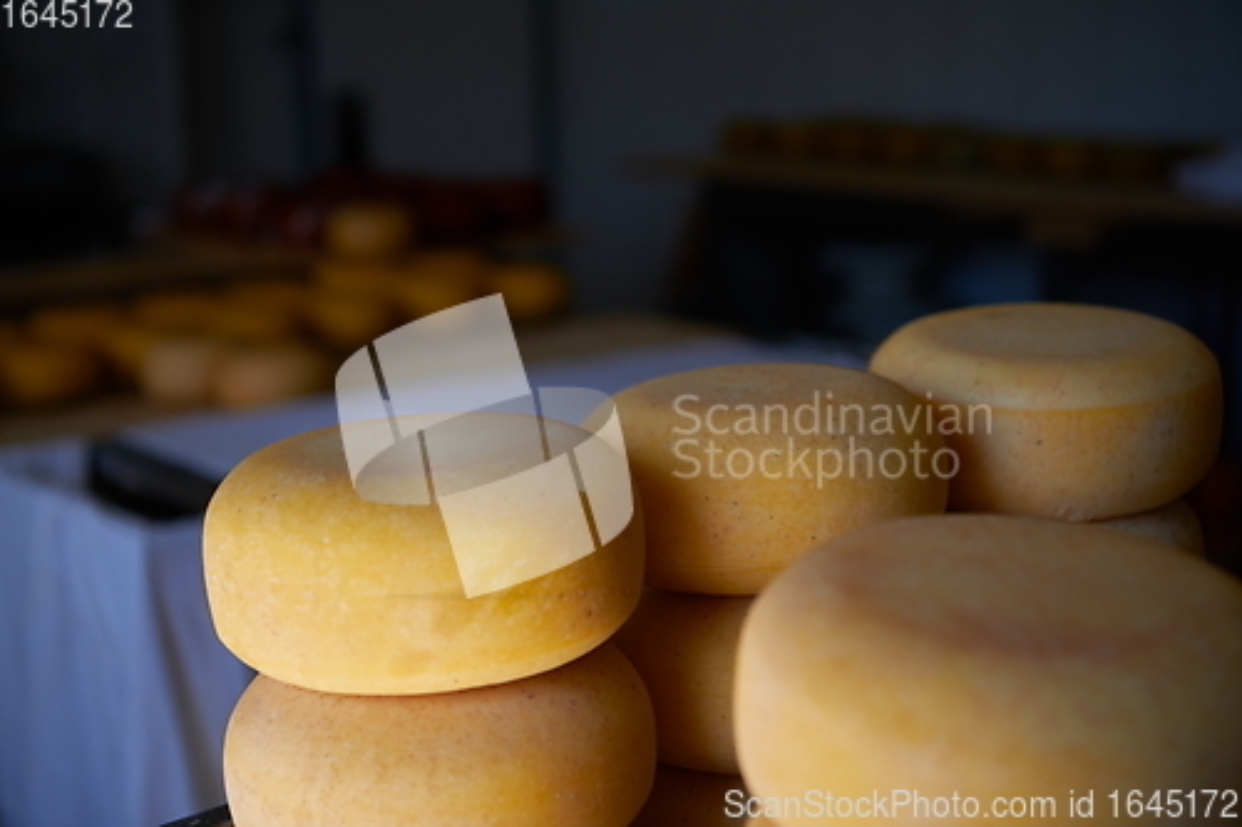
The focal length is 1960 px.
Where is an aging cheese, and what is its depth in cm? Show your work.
Location: (388, 579)
Edge pixels: (204, 550), (622, 619)
Apparent size = sqrt((622 - 204)**2 + (619 - 550)**2) = 424 px
Physical size ~ 24.8 cm
Distance from the camera = focal length * physical size / apparent size = 1960 * 24.8 / 424 = 114.6 cm
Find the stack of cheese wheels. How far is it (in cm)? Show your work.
Location: (751, 520)
Edge pixels: (661, 808), (825, 366)
Apparent size = sqrt((825 - 661)**2 + (808 - 366)**2) = 471 px
Physical size ~ 31.0 cm
Distance from the camera = focal length * physical size / apparent size = 1960 * 31.0 / 471 = 129.0 cm
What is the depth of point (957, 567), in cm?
106.5
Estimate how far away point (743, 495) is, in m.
1.267
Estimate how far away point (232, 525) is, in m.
1.172
